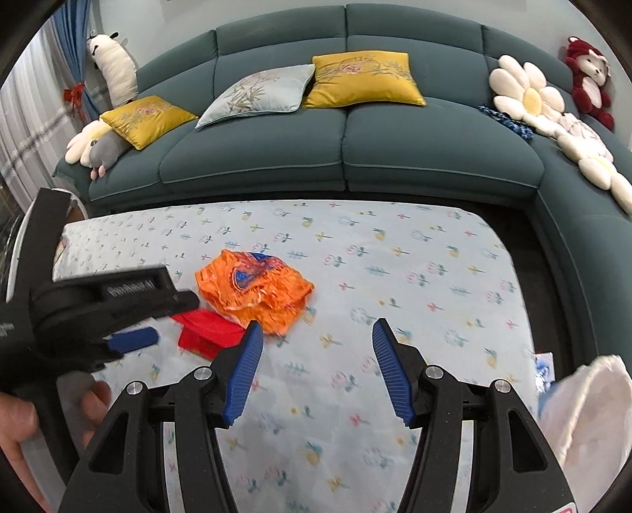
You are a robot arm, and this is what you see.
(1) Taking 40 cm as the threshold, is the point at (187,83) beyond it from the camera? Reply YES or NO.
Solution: YES
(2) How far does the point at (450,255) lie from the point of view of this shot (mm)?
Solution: I'd estimate 267 mm.
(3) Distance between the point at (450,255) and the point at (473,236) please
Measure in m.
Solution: Close to 0.058 m.
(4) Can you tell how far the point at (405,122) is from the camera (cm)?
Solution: Roughly 60.4 cm from the viewpoint.
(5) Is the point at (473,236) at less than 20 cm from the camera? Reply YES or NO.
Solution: NO
